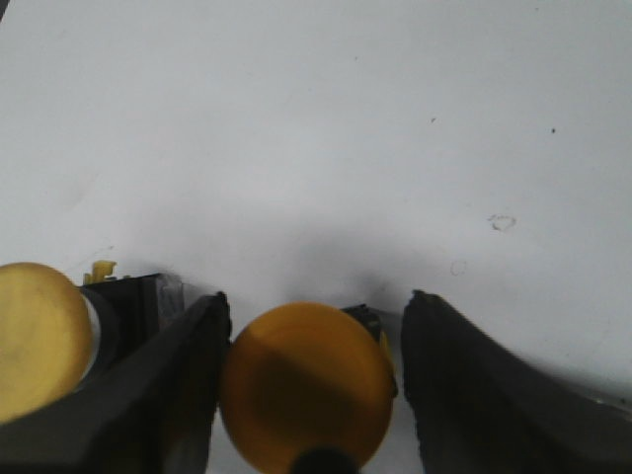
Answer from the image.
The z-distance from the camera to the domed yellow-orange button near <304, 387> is 104 mm.
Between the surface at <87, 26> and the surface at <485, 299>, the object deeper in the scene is the surface at <87, 26>.
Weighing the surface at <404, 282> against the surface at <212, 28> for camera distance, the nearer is the surface at <404, 282>.
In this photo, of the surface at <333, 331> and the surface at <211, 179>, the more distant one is the surface at <211, 179>.
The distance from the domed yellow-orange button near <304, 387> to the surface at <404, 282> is 85 mm.
